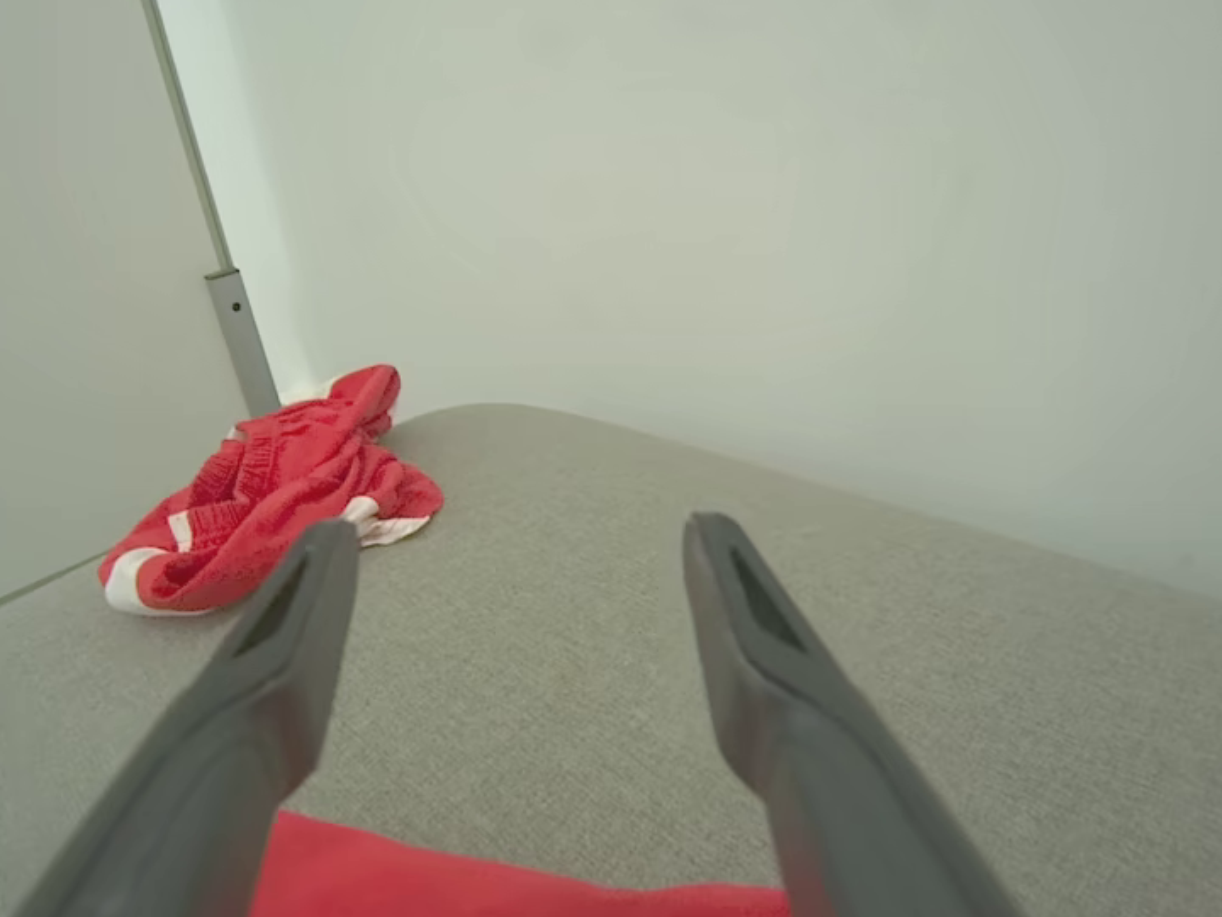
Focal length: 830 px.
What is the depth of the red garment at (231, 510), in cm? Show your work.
Actual span: about 16.1 cm
Endpoints: (105, 558), (387, 452)
Span in the image = sqrt((387 - 105)^2 + (558 - 452)^2) = 301 px
Distance = focal length * actual span / span in the image = 830 * 16.1 / 301 = 44.4 cm
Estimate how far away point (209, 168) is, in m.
1.025
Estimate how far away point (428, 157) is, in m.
0.827
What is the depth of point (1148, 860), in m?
0.217
